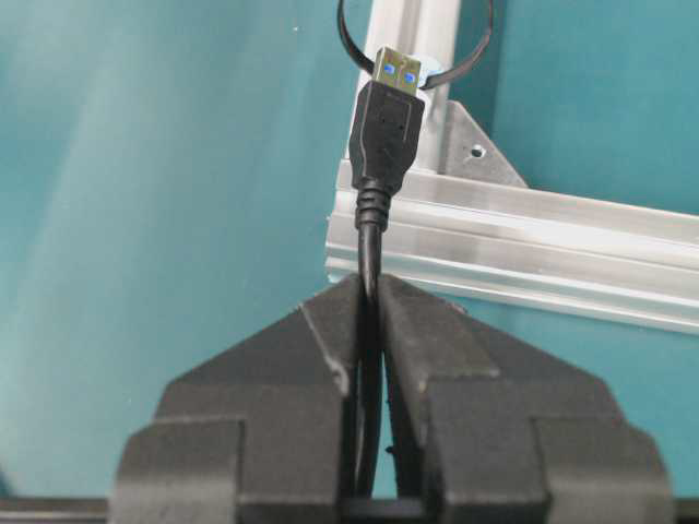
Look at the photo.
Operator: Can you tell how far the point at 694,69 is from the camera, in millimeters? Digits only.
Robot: 274
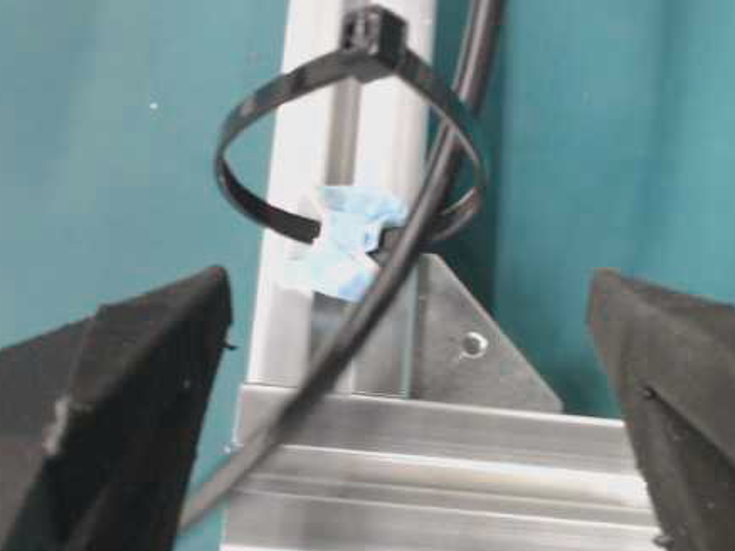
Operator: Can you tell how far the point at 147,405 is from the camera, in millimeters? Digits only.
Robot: 122
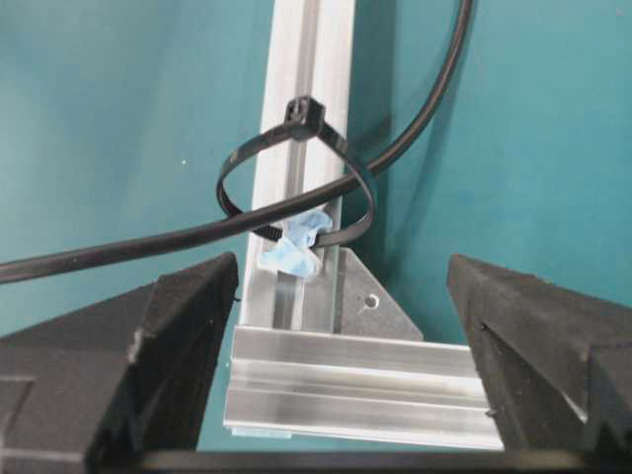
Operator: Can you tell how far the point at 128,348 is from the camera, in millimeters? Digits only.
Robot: 94
